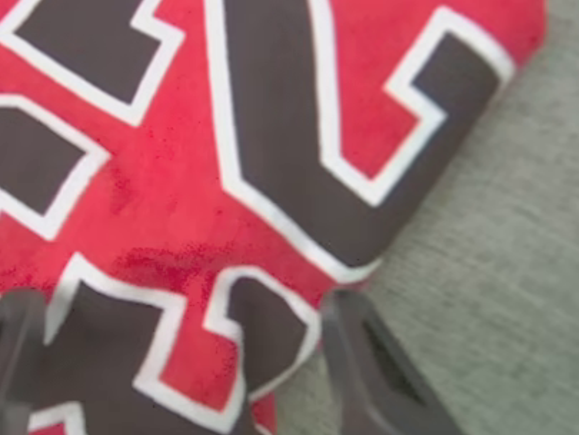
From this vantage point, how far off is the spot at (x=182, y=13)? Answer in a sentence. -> The spot at (x=182, y=13) is at a depth of 10.8 centimeters.
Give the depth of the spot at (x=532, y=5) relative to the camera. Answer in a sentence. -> Looking through the camera, the spot at (x=532, y=5) is about 11.0 centimeters away.
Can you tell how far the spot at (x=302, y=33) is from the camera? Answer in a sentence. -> The distance from the camera to the spot at (x=302, y=33) is 10.7 centimeters.
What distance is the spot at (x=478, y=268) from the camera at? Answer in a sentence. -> The distance from the camera to the spot at (x=478, y=268) comes out to 12.9 centimeters.
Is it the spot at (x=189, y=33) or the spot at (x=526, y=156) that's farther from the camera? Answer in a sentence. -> Of the spot at (x=189, y=33) and the spot at (x=526, y=156), the more remote from the camera is the spot at (x=526, y=156).
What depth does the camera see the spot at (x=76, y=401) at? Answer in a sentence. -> The scene depth at the spot at (x=76, y=401) is 10.2 centimeters.
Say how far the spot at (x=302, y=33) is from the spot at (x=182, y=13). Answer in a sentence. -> Measured point to point, the spot at (x=302, y=33) and the spot at (x=182, y=13) are 1.9 centimeters apart.
